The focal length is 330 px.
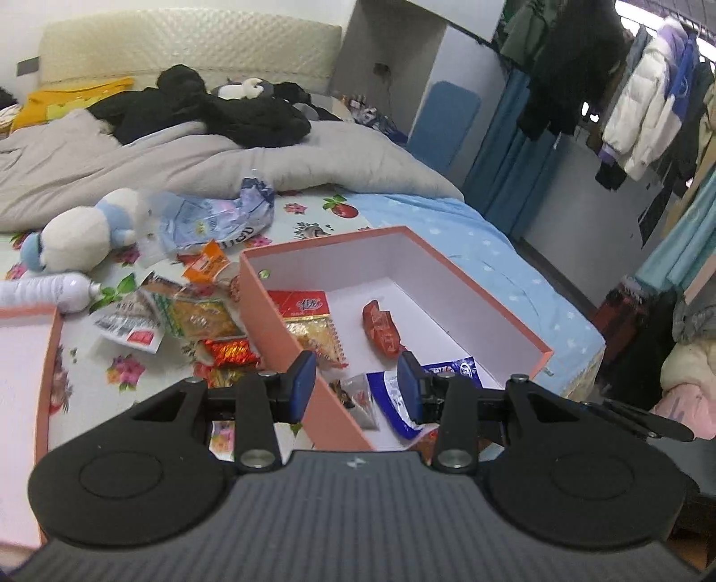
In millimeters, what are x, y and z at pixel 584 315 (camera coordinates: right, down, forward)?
(1531, 224, 1882)

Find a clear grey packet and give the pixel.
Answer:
[358,398]

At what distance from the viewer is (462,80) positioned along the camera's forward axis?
1789 mm

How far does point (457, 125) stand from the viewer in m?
1.645

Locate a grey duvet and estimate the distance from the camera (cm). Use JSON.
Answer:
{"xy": [134, 165], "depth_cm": 56.7}

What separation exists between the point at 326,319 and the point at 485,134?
2301 millimetres

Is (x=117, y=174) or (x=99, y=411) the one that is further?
(x=117, y=174)

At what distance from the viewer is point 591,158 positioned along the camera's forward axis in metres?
1.717

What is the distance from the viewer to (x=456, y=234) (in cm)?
89.2

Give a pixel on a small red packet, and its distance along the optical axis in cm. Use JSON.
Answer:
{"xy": [381, 329], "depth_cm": 49.5}

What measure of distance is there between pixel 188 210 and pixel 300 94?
1.175m

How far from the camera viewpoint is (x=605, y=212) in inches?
68.22

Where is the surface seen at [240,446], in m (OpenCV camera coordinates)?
(-0.025, 0.036, 0.063)

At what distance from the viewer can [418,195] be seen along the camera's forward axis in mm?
999

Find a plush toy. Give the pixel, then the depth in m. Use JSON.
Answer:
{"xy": [80, 233], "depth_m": 0.379}

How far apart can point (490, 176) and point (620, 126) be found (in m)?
1.515

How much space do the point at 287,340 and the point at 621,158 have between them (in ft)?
4.154

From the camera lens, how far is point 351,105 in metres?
2.007

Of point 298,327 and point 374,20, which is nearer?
point 298,327

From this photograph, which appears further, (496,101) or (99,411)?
(496,101)

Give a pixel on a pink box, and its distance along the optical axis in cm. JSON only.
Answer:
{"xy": [274, 315], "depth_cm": 35.9}

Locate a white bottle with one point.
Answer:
[45,291]

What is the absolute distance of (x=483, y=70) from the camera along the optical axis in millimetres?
1787
